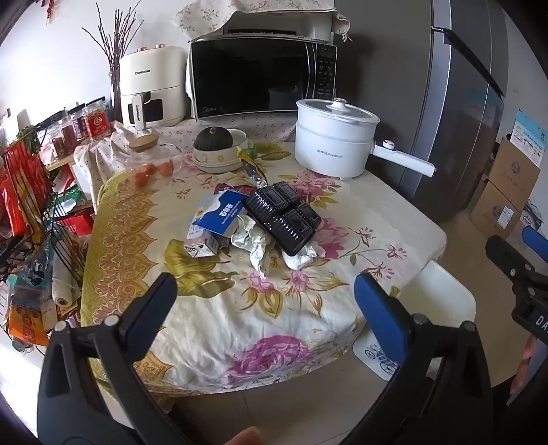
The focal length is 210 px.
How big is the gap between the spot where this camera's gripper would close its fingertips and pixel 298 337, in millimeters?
182

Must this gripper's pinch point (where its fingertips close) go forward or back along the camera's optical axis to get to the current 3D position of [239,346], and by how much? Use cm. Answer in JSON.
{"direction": "forward", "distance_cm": 10.2}

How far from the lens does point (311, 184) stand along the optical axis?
51.4 cm

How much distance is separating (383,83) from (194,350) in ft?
2.849

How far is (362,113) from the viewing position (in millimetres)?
492

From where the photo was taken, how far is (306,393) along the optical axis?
1.249ft

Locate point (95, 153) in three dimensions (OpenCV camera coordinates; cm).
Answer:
(-57.4, -21.0, 52.0)

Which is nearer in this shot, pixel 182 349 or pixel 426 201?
pixel 182 349

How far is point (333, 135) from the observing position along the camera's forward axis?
0.452 metres

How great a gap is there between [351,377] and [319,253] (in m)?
0.407

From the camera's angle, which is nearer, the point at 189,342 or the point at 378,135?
the point at 189,342

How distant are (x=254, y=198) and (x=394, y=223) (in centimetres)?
32.5

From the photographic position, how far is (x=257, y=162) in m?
0.589

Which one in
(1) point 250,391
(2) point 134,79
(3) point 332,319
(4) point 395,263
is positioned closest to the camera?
(3) point 332,319

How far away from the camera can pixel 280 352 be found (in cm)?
24.2

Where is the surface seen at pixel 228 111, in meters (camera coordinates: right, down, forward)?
(-0.107, -0.308, 0.562)

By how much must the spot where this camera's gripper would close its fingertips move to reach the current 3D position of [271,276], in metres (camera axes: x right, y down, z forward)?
(0.010, 0.059, 0.186)

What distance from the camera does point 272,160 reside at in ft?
1.968

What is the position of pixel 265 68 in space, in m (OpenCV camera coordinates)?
(0.002, -0.422, 0.498)

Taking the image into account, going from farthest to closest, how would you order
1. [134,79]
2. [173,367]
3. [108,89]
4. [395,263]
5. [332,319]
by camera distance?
[108,89] > [134,79] > [395,263] > [332,319] > [173,367]

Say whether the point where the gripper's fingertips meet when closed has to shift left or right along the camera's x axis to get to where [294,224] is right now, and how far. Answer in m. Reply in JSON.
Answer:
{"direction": "right", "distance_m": 0.043}

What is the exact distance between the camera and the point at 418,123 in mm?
463

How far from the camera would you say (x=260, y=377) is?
0.254 meters

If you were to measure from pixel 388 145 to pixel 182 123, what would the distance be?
642 mm

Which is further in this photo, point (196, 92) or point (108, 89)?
point (108, 89)

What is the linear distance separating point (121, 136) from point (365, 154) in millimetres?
744

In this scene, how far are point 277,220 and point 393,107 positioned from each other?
0.600 metres
